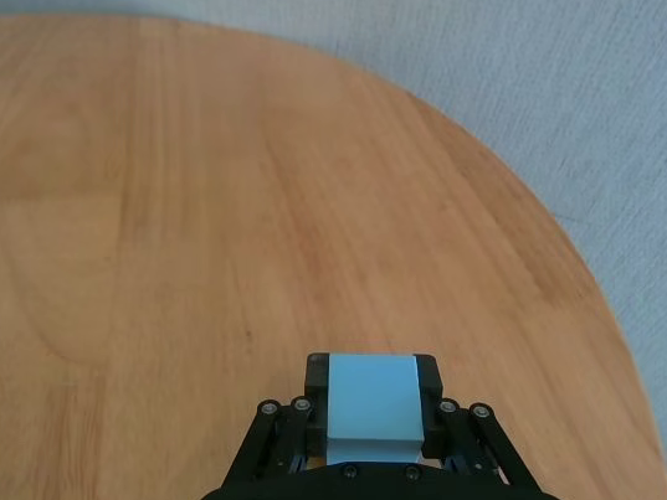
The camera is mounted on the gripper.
(1) Estimate depth: the light blue block at (373, 401). (Unit: cm) Format: JSON
Solution: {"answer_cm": 14.7}
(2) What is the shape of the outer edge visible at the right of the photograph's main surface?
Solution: Curved, like an arc
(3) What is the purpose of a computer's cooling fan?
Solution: A cooling fan moves air through the computer to carry heat away from its components.
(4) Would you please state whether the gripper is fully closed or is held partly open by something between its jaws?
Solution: Held partly open
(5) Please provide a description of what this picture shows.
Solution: A black robotic gripper holds a light blue block above a wooden surface with a rounded edge, beyond which a pale blue textured area is visible.
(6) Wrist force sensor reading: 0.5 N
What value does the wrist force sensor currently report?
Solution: The wrist force sensor reports 0.5 N.
